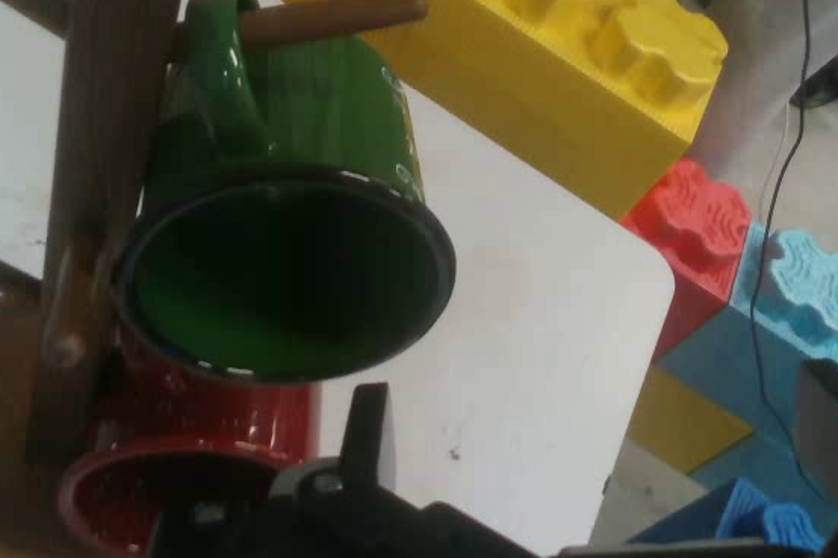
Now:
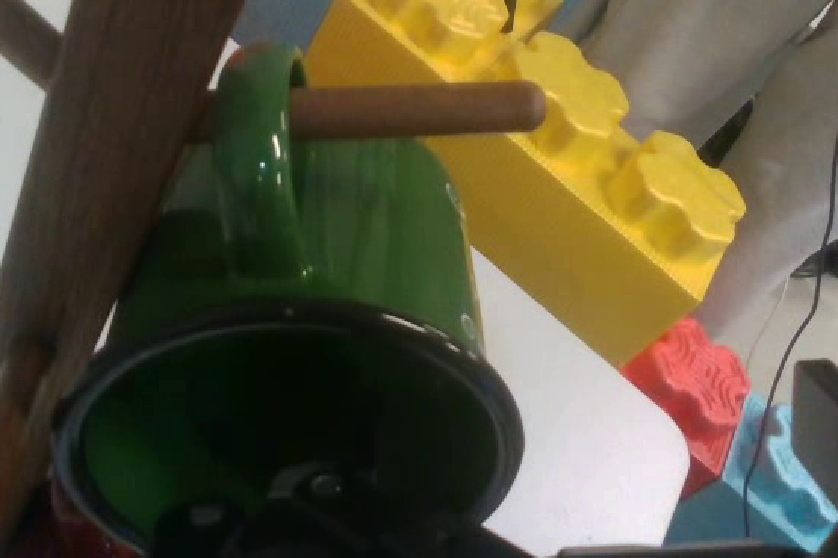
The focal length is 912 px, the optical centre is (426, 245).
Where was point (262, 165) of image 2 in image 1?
[225, 73]
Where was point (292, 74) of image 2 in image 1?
[240, 0]
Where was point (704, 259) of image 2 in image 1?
[691, 102]
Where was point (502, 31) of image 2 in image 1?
out of view
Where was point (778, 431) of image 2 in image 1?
[779, 255]
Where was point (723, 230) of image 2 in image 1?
[707, 72]
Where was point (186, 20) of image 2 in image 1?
out of view
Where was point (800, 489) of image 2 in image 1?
[804, 304]
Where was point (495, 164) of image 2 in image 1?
[482, 38]
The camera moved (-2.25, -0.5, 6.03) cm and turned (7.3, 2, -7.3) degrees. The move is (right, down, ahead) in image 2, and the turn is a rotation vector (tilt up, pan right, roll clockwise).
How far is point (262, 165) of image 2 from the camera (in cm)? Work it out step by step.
Match in image 1: (225, 73)
Lens distortion: small
Without the rotation = (225, 73) rotated by (-7.3, -2, 7.3) degrees = (211, 164)
Parallax in x = 211 - 262 = -51 px
Pixels from centre = 211 - 426 = -215 px
Depth = (focal length * move right - pixels from centre * move ahead) / parallax = (912 * (-2.25) - (-215) * 6.03) / (-51) = (-2052 - (-1296.45)) / (-51) = -755.55 / (-51) = 14.8 cm
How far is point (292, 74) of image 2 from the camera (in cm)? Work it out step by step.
Match in image 1: (240, 0)
Lens distortion: small
Without the rotation = (240, 0) rotated by (-7.3, -2, 7.3) degrees = (237, 97)
Parallax in x = 237 - 292 = -55 px
Pixels from centre = 237 - 426 = -189 px
Depth = (focal length * move right - pixels from centre * move ahead) / parallax = (912 * (-2.25) - (-189) * 6.03) / (-55) = (-2052 - (-1139.67)) / (-55) = -912.33 / (-55) = 16.6 cm
